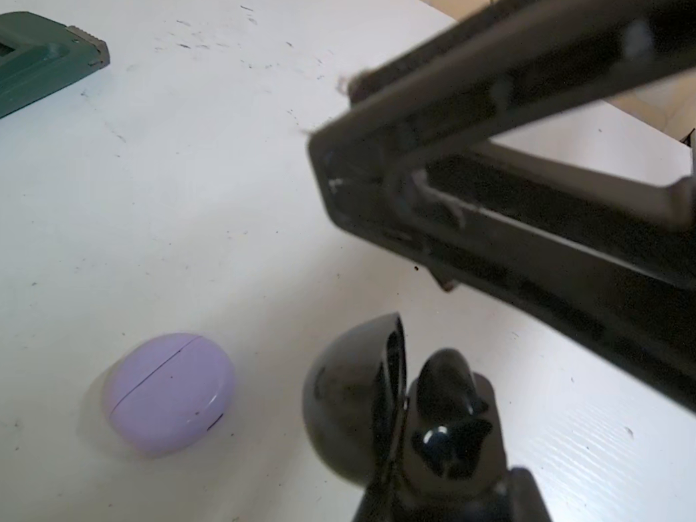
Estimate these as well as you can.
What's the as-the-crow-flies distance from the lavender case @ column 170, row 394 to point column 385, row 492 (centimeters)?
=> 15.9 centimeters.
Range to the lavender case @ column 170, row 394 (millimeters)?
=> 222 millimeters.
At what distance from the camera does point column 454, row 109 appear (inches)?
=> 2.1 inches.
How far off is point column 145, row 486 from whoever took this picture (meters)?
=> 0.219 meters.
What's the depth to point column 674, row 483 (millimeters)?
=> 234 millimeters.
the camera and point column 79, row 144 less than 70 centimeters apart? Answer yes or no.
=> Yes.
